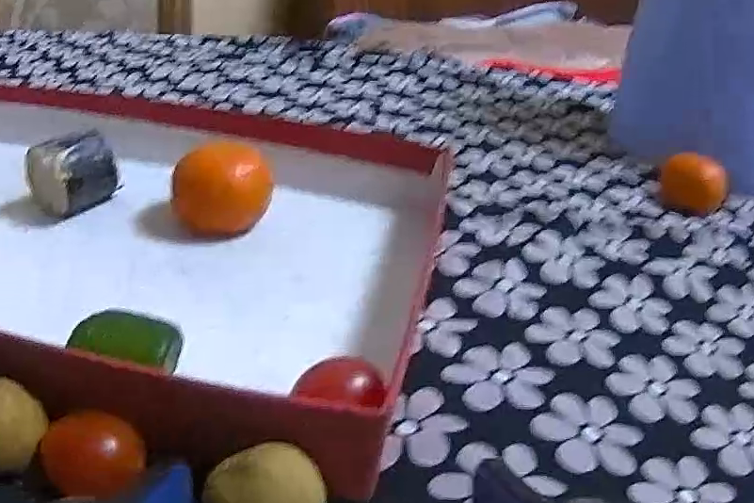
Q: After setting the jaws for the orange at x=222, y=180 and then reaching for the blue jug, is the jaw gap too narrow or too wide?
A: Too narrow
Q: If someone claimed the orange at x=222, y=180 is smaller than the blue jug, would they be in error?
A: No
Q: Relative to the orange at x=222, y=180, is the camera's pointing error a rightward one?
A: Yes
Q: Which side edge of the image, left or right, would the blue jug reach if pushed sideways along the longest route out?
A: Left
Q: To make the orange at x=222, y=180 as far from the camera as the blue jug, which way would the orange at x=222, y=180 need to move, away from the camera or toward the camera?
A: Away from the camera
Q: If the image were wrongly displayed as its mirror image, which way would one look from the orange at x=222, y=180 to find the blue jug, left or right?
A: Left
